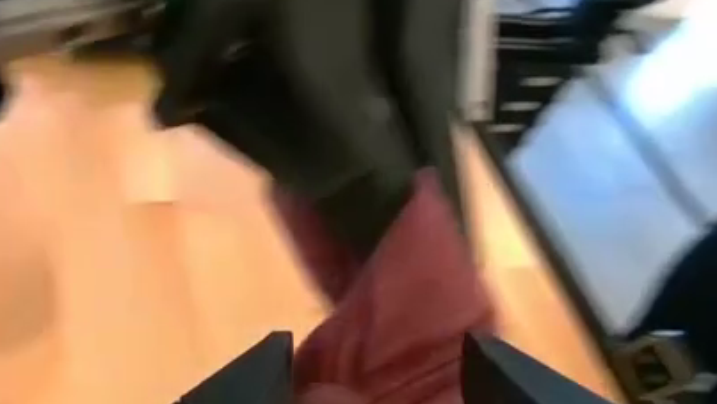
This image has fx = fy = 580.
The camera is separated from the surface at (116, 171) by 19 in.
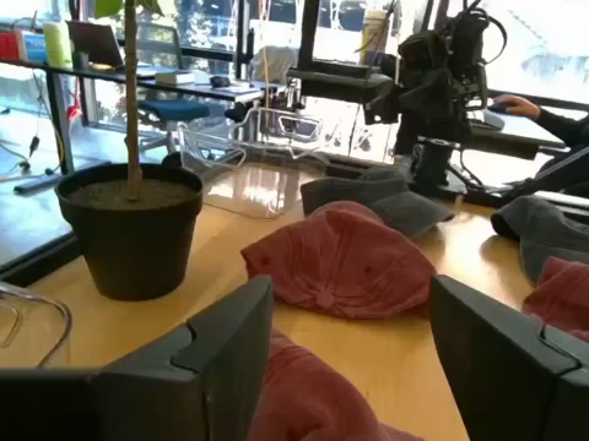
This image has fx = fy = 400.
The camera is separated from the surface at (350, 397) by 9 in.
